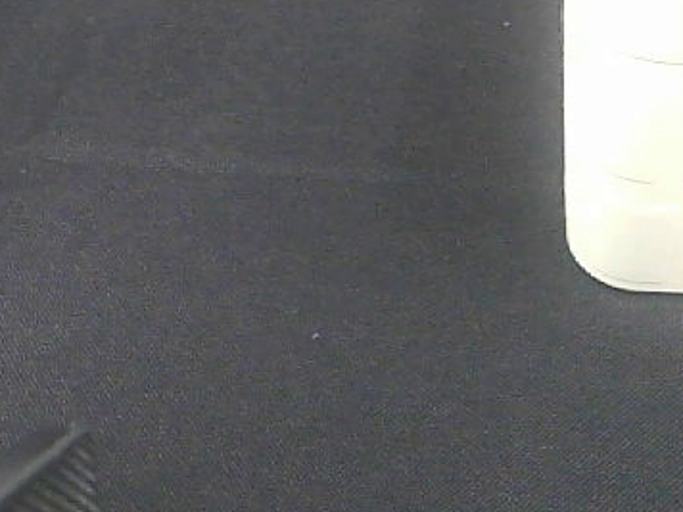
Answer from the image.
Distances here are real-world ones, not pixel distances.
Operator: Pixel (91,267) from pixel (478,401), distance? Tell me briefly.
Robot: The distance separating pixel (91,267) and pixel (478,401) is roughly 19.4 cm.
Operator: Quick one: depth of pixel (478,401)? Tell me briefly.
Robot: Looking through the camera, pixel (478,401) is about 39.5 cm away.
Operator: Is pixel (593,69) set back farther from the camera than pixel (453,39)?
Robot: Nope.
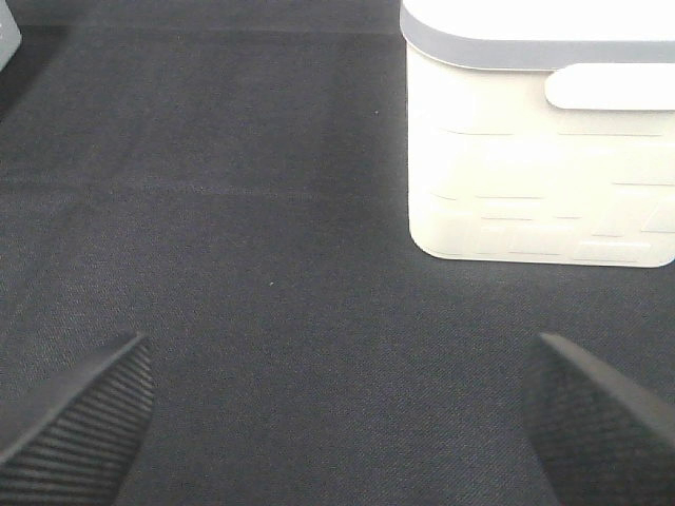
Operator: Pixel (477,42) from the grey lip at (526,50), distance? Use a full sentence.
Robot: The distance separating pixel (477,42) and the grey lip at (526,50) is roughly 2.5 cm.
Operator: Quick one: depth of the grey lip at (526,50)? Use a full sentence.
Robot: Looking through the camera, the grey lip at (526,50) is about 26.6 cm away.
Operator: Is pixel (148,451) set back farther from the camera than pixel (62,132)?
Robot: Nope.
